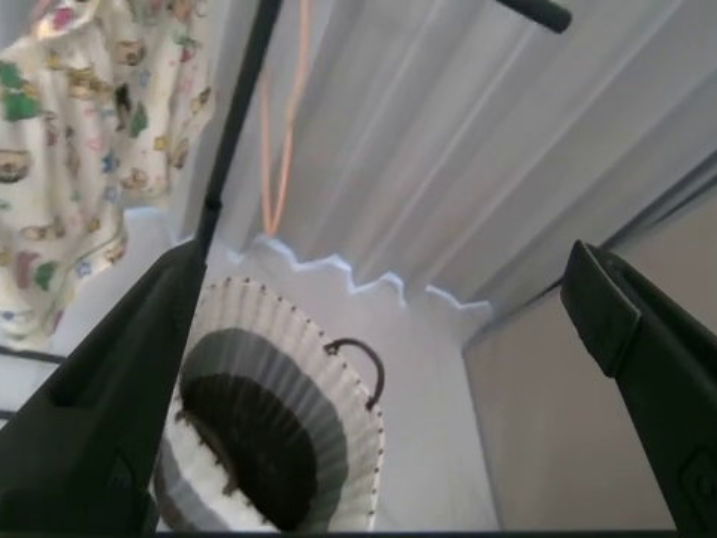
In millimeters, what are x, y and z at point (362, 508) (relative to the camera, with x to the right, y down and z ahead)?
(5, 397, 795)

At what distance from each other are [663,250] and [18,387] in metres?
1.508

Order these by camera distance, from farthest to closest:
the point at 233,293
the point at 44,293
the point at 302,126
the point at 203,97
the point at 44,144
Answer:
the point at 302,126, the point at 233,293, the point at 203,97, the point at 44,293, the point at 44,144

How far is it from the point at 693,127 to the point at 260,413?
1.239m

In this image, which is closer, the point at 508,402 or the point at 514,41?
the point at 514,41

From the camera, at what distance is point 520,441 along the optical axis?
135.9cm

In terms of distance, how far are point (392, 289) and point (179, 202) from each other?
74.4 cm

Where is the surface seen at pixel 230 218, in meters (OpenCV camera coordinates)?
(-0.374, -0.147, 1.401)

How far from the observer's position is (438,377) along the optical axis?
154.4 centimetres

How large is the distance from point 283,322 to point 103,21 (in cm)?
63.4

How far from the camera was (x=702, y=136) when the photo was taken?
3.835 feet

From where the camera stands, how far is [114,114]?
513 millimetres

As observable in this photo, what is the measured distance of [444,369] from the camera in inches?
62.00

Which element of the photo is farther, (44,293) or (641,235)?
(641,235)

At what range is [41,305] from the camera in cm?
55.5

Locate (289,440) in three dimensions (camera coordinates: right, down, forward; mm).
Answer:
(-164, 399, 1124)

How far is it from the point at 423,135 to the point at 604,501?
97.3cm

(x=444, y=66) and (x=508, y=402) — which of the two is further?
(x=508, y=402)

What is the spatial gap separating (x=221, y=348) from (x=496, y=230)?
90.8 cm

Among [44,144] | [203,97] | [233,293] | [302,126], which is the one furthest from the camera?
[302,126]

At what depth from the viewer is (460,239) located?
152.2cm

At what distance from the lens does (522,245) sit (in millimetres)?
1541

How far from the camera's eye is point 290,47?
104.0cm
